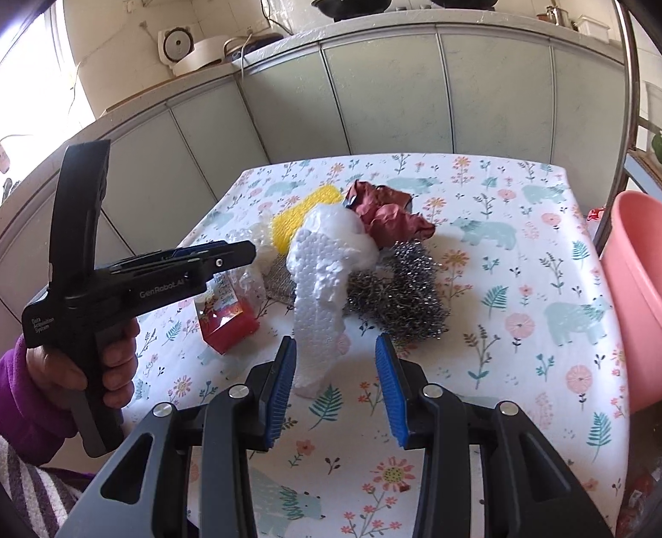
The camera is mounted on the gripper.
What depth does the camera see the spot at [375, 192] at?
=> 0.197m
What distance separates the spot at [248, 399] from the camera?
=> 0.075m
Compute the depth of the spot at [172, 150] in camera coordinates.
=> 0.646m
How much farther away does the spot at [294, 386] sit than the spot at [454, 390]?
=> 0.027m
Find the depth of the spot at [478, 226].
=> 0.218m
